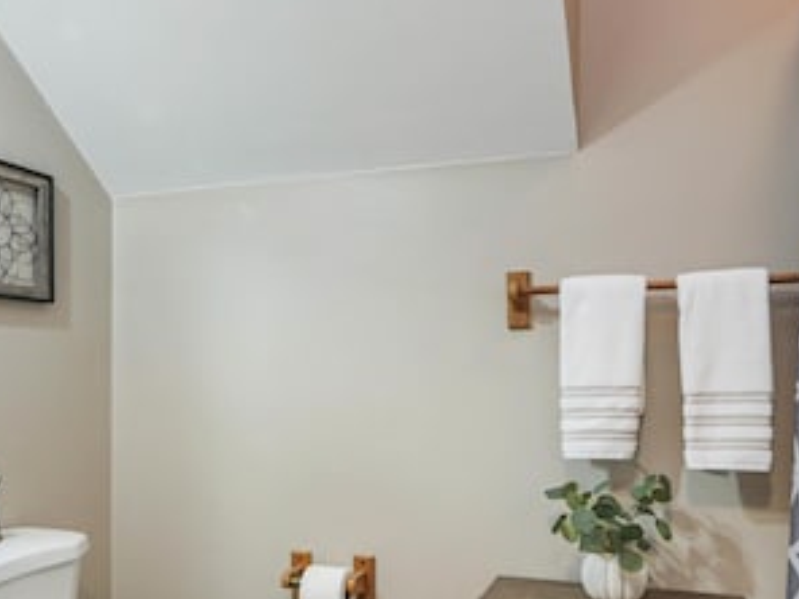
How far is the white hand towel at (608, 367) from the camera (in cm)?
162.4
